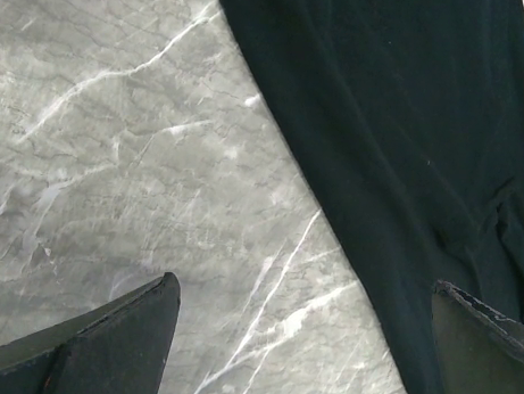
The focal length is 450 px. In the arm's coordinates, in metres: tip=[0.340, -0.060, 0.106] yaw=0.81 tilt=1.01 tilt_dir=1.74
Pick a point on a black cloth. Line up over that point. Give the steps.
Black cloth: pixel (394, 67)
Going straight down, the gripper lands at: (179, 252)
Offset right in the image ≈ 0.148 m
Offset up in the image ≈ 0.109 m
Image right, in the arm's axes = (cos(yaw), sin(yaw)) = (cos(0.81), sin(0.81)) = (0.689, 0.724)
Image up, in the arm's axes = (-sin(yaw), cos(yaw)) = (-0.724, 0.689)
Move = offset right × image right + offset up × image up = 0.148 × (0.689, 0.724) + 0.109 × (-0.724, 0.689) = (0.023, 0.182) m
Goal = tip + move = (0.340, -0.060) + (0.023, 0.182) = (0.363, 0.122) m
Length of the move = √(0.023² + 0.182²) = 0.183 m
Already lined up (within 0.02 m)? 0.183 ≥ 0.02, so no
